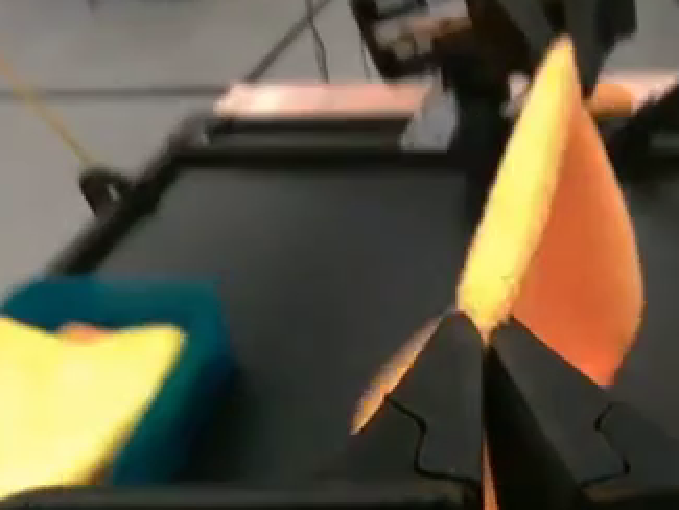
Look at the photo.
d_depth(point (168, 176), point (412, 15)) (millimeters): 484
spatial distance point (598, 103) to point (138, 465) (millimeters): 553
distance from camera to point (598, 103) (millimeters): 690
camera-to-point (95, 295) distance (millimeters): 565
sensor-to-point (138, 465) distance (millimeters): 445
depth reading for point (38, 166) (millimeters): 3066
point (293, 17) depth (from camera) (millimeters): 3710
